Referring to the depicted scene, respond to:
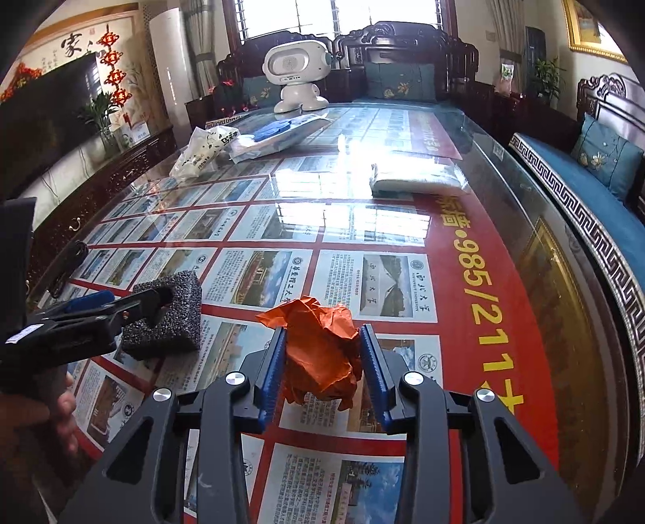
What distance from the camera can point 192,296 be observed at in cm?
17.5

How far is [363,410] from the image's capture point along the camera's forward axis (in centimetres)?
12.7

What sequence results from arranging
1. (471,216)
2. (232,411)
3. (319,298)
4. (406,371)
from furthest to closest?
(471,216), (319,298), (406,371), (232,411)

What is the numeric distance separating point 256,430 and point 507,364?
0.535 feet

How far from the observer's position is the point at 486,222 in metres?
0.233

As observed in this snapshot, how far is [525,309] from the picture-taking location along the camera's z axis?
0.151 m

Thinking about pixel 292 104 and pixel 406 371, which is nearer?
pixel 406 371

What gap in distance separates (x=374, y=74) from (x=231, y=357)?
195.4cm

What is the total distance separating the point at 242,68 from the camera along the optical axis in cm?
155.4

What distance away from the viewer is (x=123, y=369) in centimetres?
15.1

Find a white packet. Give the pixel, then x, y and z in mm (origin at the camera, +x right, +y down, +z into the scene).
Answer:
[415,177], at (115, -112, 270)

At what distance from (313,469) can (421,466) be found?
0.095m

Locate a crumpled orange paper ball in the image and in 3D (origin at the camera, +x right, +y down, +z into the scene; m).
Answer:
(323, 355), at (0.001, 0.042, 0.117)

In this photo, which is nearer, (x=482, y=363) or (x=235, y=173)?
(x=482, y=363)

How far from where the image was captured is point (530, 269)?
179mm

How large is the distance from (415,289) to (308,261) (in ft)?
0.307

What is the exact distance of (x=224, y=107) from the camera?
149.3 cm

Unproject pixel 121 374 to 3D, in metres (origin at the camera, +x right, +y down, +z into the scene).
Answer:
(-0.173, 0.090, 0.148)

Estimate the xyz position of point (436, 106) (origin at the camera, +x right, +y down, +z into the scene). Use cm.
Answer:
(71.7, -102.0, 116.9)
